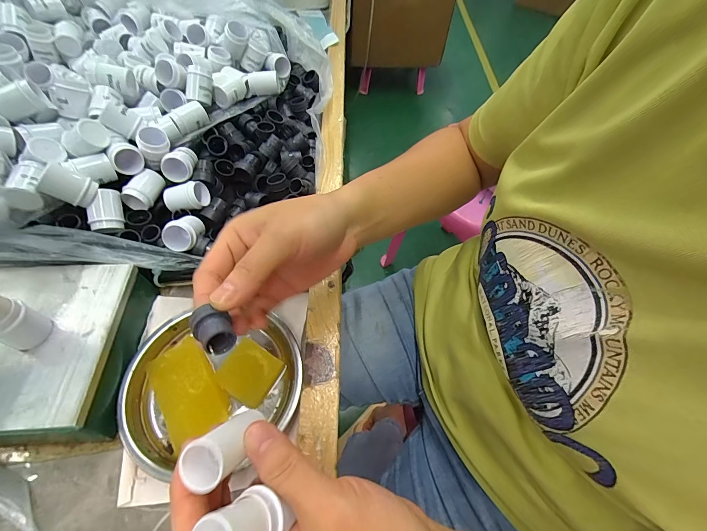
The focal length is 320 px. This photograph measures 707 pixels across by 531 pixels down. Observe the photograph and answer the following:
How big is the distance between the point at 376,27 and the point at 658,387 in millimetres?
1408

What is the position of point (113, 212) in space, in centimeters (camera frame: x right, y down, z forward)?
(-20.9, -4.6, 28.2)

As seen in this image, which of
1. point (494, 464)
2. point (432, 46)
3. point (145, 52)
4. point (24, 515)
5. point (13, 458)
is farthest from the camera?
point (432, 46)

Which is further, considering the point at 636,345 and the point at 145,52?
the point at 145,52

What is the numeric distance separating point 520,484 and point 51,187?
465 mm

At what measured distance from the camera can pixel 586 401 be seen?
0.19 m

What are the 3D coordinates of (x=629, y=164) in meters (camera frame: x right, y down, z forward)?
(0.151, -0.055, 0.177)

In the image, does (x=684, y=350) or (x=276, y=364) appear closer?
(x=684, y=350)

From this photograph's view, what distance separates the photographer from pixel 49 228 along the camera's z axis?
0.871 ft

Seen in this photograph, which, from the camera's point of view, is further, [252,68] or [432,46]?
[432,46]

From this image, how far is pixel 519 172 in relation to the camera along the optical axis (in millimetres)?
247

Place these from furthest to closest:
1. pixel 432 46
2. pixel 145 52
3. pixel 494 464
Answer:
pixel 432 46 → pixel 145 52 → pixel 494 464

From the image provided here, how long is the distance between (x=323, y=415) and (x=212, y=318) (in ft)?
0.38

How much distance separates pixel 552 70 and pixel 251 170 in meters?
0.27

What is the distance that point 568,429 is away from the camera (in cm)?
20.1

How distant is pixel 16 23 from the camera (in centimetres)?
37.8

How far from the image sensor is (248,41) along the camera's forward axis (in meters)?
0.39

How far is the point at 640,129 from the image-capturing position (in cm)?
17.0

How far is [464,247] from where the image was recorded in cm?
39.9

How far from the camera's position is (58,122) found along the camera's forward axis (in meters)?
0.31

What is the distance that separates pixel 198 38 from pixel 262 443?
469mm

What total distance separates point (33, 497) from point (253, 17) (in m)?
0.54

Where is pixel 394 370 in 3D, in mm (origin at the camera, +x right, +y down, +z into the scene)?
(51, 130, 404)
